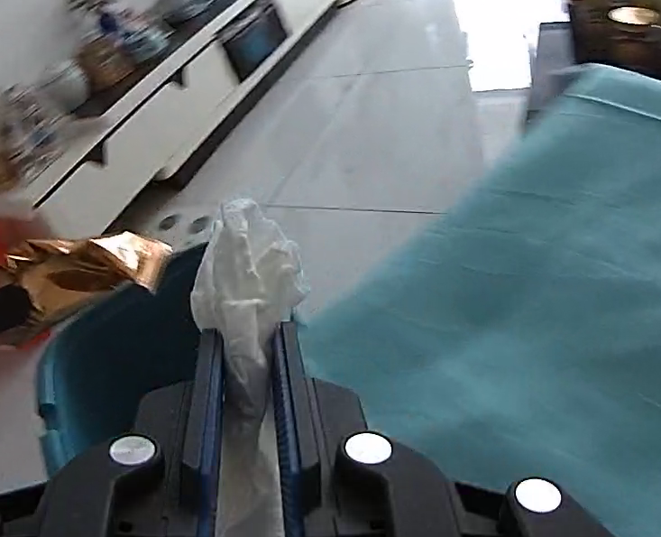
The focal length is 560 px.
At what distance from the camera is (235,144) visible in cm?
204.8

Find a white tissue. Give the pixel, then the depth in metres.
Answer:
(250, 280), 0.129 metres

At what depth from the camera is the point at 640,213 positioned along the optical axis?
0.807 feet

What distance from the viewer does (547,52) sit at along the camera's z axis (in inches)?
43.38

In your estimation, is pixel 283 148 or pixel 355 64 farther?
pixel 355 64

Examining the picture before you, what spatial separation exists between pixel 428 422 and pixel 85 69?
194.2 centimetres

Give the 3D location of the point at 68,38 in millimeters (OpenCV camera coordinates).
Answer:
(-963, -852, 1767)

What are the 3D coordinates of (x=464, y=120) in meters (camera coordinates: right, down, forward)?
(0.441, -0.461, 1.702)

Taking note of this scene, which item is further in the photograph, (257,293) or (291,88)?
(291,88)

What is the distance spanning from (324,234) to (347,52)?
1.20m

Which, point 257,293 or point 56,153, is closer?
point 257,293

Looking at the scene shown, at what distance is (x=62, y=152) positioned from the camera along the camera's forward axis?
5.233ft

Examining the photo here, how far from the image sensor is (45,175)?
1530 millimetres

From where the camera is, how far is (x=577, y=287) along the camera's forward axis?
0.770ft

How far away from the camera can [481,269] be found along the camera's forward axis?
262 mm

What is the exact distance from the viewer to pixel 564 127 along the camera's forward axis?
306 mm

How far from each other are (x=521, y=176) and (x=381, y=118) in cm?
163.0

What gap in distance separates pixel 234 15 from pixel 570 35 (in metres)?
1.46
